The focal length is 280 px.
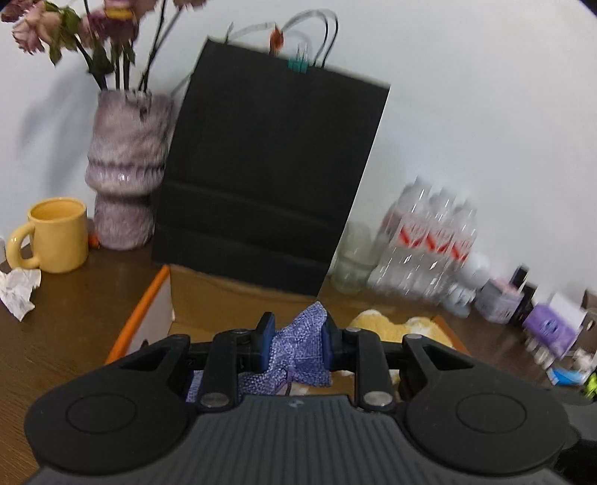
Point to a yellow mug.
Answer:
(56, 235)

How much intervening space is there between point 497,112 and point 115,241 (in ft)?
2.51

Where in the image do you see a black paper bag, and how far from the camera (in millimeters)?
(269, 168), 348 millimeters

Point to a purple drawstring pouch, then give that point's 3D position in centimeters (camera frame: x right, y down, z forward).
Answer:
[302,354], at (0.3, 5.1, 12.9)

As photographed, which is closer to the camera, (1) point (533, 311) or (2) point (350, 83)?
(2) point (350, 83)

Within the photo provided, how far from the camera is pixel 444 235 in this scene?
18.64 inches

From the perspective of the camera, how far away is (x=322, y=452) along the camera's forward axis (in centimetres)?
4.3

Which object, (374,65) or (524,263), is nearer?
(374,65)

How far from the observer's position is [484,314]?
0.56 meters

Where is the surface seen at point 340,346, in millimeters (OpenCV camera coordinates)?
(17, 38, 104)

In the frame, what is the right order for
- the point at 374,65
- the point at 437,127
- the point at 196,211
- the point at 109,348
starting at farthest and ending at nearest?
1. the point at 437,127
2. the point at 374,65
3. the point at 196,211
4. the point at 109,348

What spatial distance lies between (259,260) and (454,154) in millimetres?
422

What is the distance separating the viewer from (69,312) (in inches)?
9.26

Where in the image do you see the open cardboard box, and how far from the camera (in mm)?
[224,295], 283 mm

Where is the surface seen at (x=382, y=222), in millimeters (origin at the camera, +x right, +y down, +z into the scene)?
(162, -52, 513)

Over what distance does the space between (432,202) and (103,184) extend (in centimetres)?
55.7

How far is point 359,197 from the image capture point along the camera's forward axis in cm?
49.4

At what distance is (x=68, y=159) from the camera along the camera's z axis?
40.4 cm

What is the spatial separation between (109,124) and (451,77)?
581 mm

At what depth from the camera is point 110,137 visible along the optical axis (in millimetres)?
292

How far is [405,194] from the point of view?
47.4 centimetres
